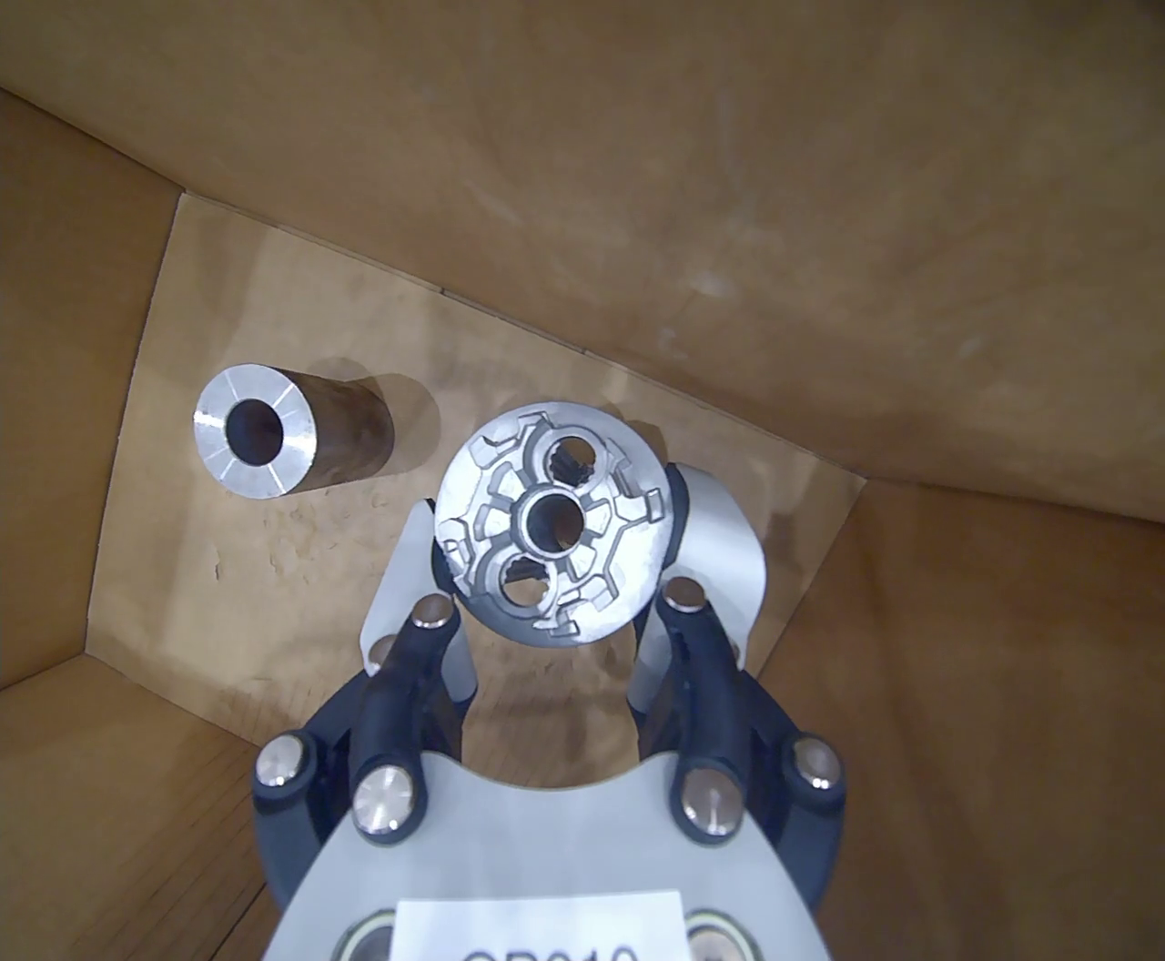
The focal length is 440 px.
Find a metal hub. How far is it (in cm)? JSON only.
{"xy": [528, 505], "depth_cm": 10.0}
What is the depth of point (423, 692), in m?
0.07
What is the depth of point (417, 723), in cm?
6.8
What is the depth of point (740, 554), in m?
0.09
